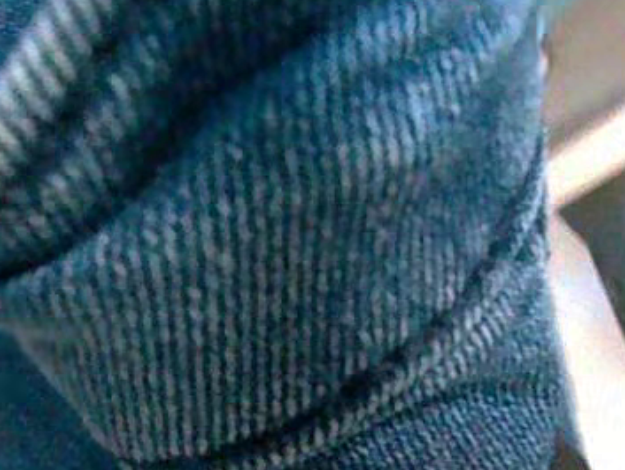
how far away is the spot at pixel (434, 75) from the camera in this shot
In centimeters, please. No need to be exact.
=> About 6 cm
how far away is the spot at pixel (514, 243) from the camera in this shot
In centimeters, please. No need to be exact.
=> About 6 cm
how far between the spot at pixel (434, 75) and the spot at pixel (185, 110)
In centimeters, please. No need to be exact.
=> About 2 cm
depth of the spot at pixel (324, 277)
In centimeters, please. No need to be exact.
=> About 5 cm
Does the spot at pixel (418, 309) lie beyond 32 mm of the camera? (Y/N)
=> Y
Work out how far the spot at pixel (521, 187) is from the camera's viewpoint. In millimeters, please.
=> About 60 mm
